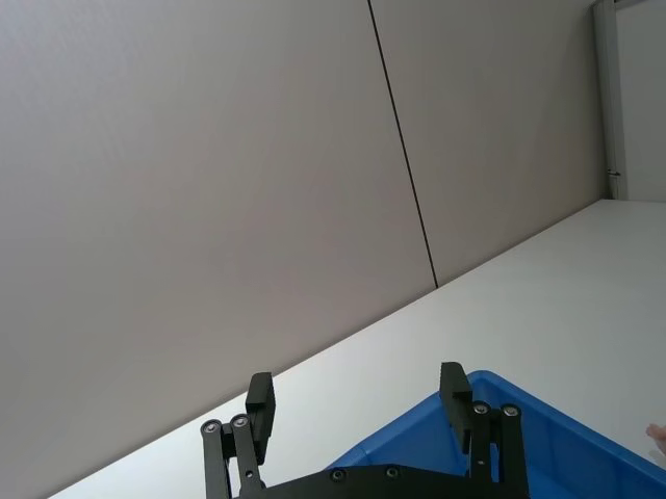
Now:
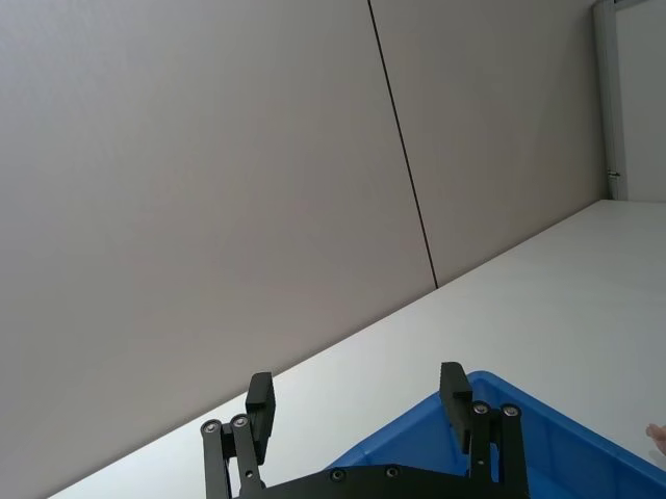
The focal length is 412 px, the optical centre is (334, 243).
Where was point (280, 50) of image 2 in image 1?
[280, 49]
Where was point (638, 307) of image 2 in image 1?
[639, 306]
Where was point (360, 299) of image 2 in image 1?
[360, 299]
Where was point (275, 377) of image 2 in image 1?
[275, 377]
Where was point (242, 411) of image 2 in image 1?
[243, 411]
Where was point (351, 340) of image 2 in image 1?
[351, 340]
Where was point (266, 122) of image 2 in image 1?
[266, 121]
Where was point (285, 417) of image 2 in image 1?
[285, 417]
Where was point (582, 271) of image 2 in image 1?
[582, 271]
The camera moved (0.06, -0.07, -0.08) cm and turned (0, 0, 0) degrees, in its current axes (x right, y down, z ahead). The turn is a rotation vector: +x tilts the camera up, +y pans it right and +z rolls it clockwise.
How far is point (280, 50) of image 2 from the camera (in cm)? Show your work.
Same point in image 1: (280, 49)
Lens distortion: small
Without the rotation = (280, 49) rotated by (0, 0, 0) degrees = (280, 49)
Shift in y = 49 − 50 = -1 px, too small to triangulate
Depth by eye ≈ 49.5 cm
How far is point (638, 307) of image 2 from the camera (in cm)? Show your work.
Same point in image 1: (639, 306)
Lens distortion: small
Without the rotation = (639, 306) rotated by (0, 0, 0) degrees = (639, 306)
Shift in x = 639 − 638 = 1 px, too small to triangulate
Depth by eye ≈ 47.3 cm
